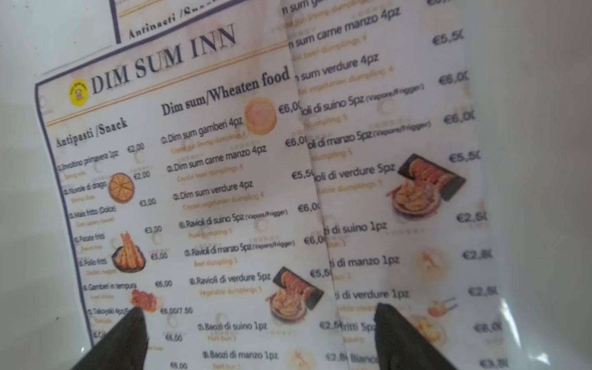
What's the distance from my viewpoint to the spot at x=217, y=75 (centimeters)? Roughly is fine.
About 11 centimeters.
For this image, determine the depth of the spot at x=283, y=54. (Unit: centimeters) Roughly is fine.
About 11 centimeters.
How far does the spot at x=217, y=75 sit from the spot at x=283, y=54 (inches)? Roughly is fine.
About 1 inch.
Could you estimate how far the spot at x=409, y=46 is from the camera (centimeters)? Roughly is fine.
About 10 centimeters.
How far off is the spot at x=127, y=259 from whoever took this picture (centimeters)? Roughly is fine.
About 14 centimeters.
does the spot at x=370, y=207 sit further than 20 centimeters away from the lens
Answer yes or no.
No.
